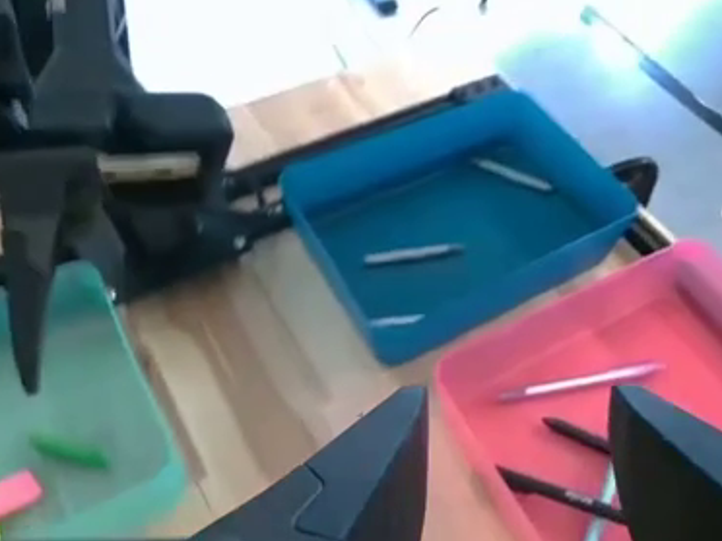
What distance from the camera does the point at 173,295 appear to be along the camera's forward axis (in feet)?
1.81

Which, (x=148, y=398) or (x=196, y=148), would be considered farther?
(x=148, y=398)

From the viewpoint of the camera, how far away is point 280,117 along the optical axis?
68.5cm

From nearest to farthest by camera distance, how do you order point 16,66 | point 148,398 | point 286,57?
point 16,66
point 148,398
point 286,57

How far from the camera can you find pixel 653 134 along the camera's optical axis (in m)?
1.94

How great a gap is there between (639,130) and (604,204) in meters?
1.62

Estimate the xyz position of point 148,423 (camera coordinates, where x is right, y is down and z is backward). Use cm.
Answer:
(-15.0, 11.2, -48.1)

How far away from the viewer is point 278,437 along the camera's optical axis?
46.8 cm

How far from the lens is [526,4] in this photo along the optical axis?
2423 millimetres

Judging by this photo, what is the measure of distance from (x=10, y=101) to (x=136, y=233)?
0.32 metres

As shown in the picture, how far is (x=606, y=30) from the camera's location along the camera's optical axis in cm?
231.1

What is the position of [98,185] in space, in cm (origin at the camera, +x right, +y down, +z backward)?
(-9.0, -2.9, -23.9)

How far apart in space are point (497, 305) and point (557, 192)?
0.16 meters

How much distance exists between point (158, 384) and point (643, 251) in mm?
428

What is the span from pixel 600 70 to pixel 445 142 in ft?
5.99

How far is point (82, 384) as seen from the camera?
502 mm

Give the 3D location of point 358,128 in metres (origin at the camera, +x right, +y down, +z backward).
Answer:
(0.000, -0.145, -0.666)

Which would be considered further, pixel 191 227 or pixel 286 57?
pixel 286 57

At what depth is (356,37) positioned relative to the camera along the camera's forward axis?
7.381 ft

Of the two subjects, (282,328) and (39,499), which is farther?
(282,328)

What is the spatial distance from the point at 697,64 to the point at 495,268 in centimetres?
209.2

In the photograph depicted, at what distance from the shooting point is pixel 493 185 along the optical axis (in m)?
0.61

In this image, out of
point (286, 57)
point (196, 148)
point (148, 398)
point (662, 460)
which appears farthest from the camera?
point (286, 57)
